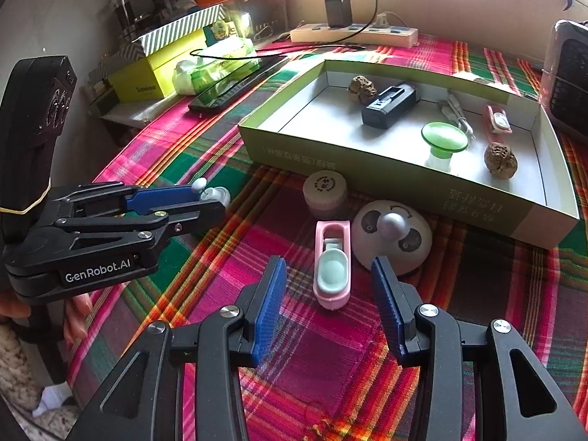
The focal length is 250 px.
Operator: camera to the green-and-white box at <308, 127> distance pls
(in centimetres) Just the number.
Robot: 22.5
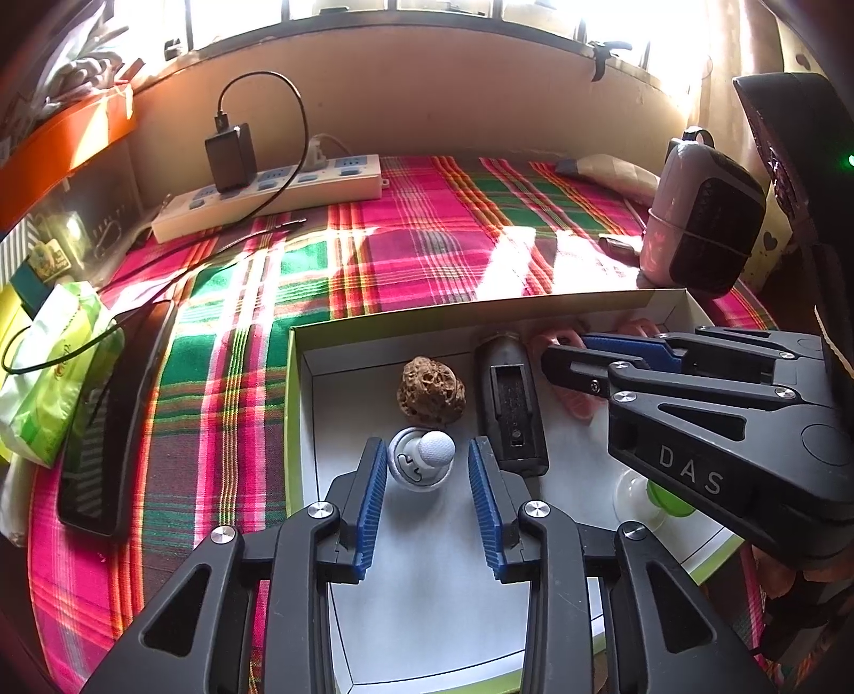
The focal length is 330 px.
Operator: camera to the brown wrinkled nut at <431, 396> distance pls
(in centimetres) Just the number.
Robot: 12.4
